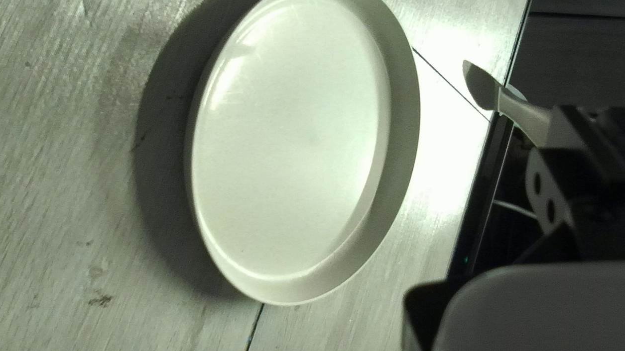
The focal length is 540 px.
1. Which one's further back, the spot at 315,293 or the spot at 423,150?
The spot at 423,150, it's more distant.
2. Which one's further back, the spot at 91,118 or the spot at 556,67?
The spot at 556,67, it's more distant.
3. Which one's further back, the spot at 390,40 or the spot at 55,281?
The spot at 390,40, it's more distant.
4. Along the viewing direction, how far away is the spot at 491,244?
Somewhere near 710 mm.
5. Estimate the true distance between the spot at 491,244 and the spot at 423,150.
217 mm
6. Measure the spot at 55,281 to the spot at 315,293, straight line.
Estimated: 204 mm.
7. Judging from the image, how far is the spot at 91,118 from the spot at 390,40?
It comes to 260 mm.
